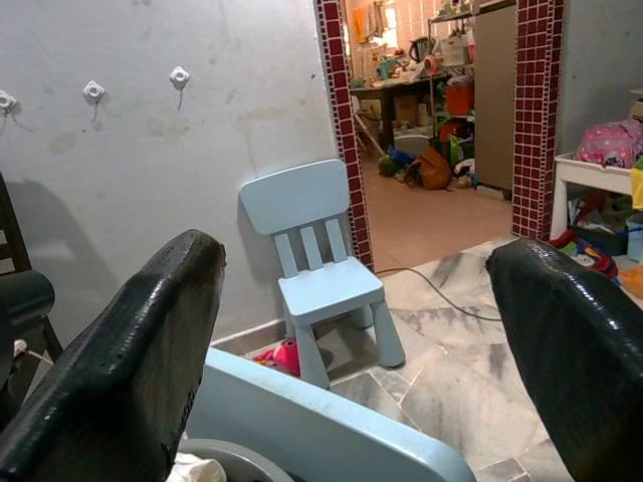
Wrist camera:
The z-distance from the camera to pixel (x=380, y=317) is 125 cm.
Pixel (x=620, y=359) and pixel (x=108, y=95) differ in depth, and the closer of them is pixel (x=620, y=359).
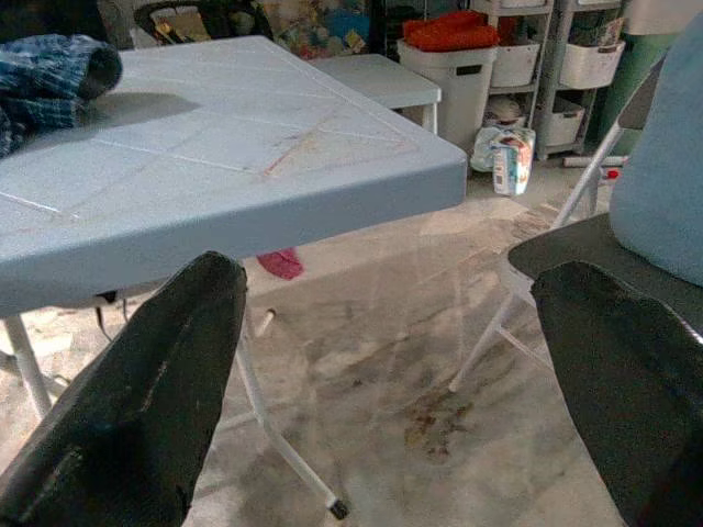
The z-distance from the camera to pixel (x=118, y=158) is 40 cm.
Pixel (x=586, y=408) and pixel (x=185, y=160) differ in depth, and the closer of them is pixel (x=586, y=408).
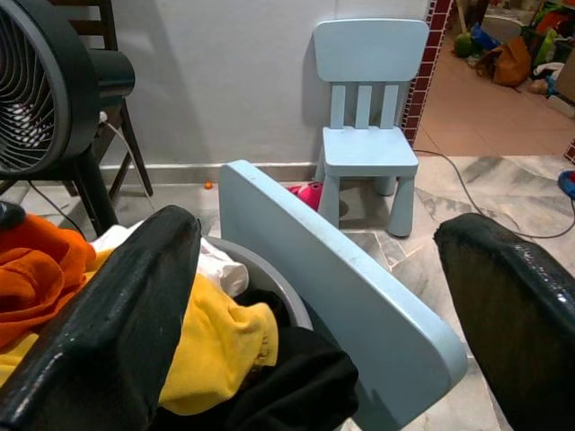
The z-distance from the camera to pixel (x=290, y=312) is 39 cm.
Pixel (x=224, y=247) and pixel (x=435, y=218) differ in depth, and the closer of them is pixel (x=224, y=247).
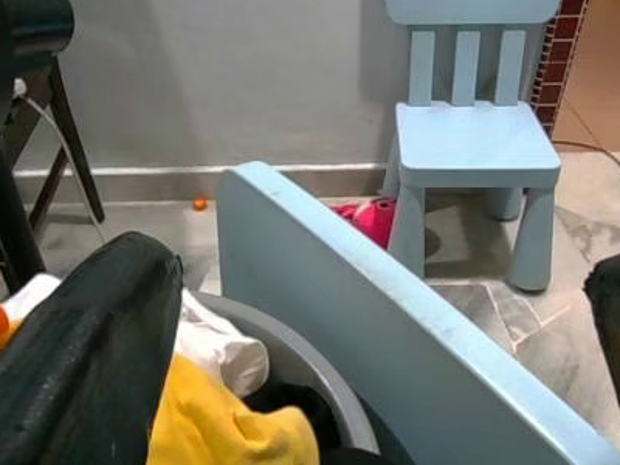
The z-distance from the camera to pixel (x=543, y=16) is 124 cm.
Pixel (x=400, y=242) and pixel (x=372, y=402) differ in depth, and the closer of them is pixel (x=372, y=402).
